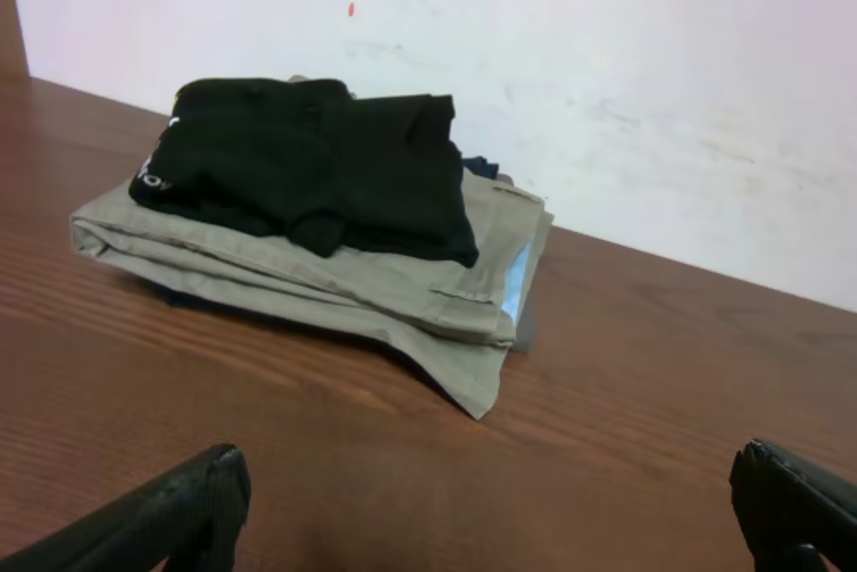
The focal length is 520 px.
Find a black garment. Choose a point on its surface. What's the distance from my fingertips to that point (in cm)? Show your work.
Where the fingertips would meet: pixel (487, 469), depth ≈ 9.5 cm
Black garment: pixel (289, 159), depth ≈ 32.3 cm
Ahead = object depth − fingertip depth = 32.3 − 9.5 = 22.8 cm
Right of the fingertips ≈ -12.7 cm
Down from the fingertips ≈ -11.4 cm
Total distance = √(ahead² + right² + down²) = √(22.8² + (-12.7)² + (-11.4)²) = 28.5 cm
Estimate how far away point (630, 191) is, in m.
0.578
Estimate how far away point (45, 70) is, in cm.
56.1
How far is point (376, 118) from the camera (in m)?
0.376
